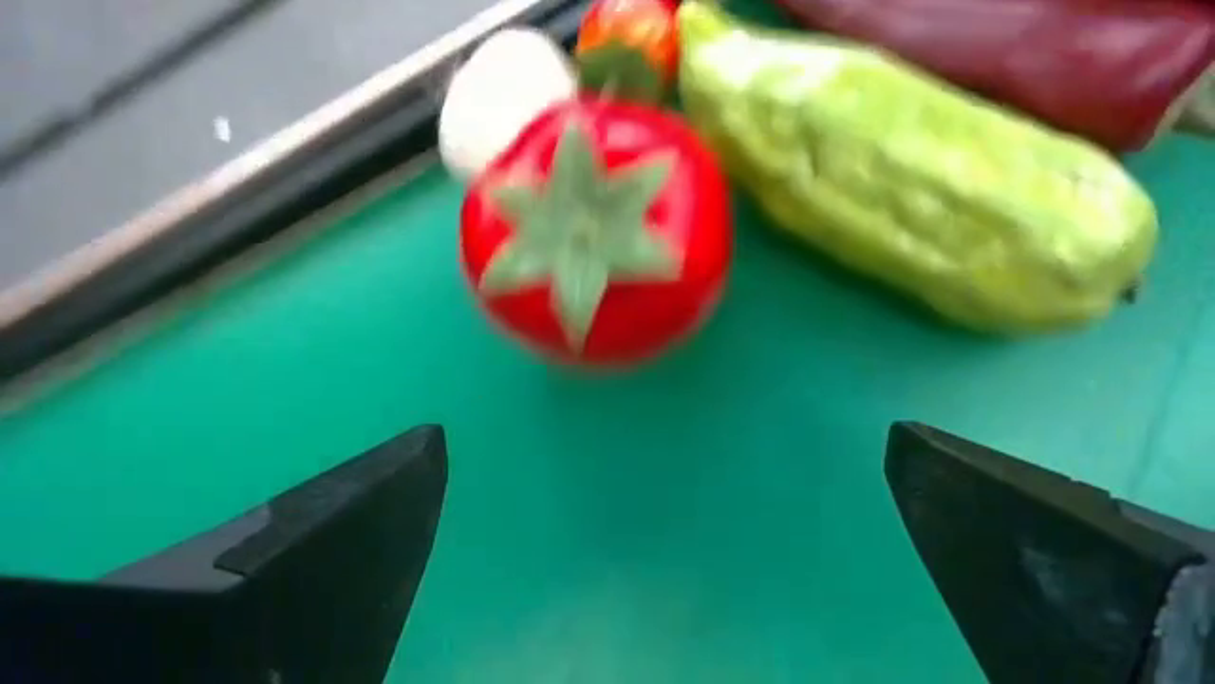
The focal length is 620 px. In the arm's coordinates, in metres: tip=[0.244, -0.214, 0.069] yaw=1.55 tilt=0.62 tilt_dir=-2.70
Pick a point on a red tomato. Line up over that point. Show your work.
Red tomato: at (593, 227)
Spot straight below the gripper: (733, 453)
Gap right in the image ≈ -0.022 m
Gap up in the image ≈ 0.050 m
Image right, in the arm's axes = (cos(yaw), sin(yaw)) = (cos(1.55), sin(1.55)) = (0.021, 1.000)
Image up, in the arm's axes = (-sin(yaw), cos(yaw)) = (-1.000, 0.021)
Move = gap right × image right + gap up × image up = -0.022 × (0.021, 1.000) + 0.050 × (-1.000, 0.021) = (-0.050, -0.021) m
Goal = tip + move = (0.244, -0.214) + (-0.050, -0.021) = (0.194, -0.235) m
Length of the move = √((-0.050)² + (-0.021)²) = 0.054 m
Lined up already (within 0.02 m)? 0.054 ≥ 0.02, so no
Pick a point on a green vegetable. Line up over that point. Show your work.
Green vegetable: at (912, 181)
Spot straight below the gripper: (733, 453)
Gap right in the image ≈ 0.048 m
Gap up in the image ≈ 0.061 m
Image right, in the arm's axes = (cos(yaw), sin(yaw)) = (cos(1.55), sin(1.55)) = (0.021, 1.000)
Image up, in the arm's axes = (-sin(yaw), cos(yaw)) = (-1.000, 0.021)
Move = gap right × image right + gap up × image up = 0.048 × (0.021, 1.000) + 0.061 × (-1.000, 0.021) = (-0.060, 0.049) m
Goal = tip + move = (0.244, -0.214) + (-0.060, 0.049) = (0.184, -0.165) m
Length of the move = √((-0.060)² + 0.049²) = 0.077 m
Lined up already (within 0.02 m)? 0.077 ≥ 0.02, so no
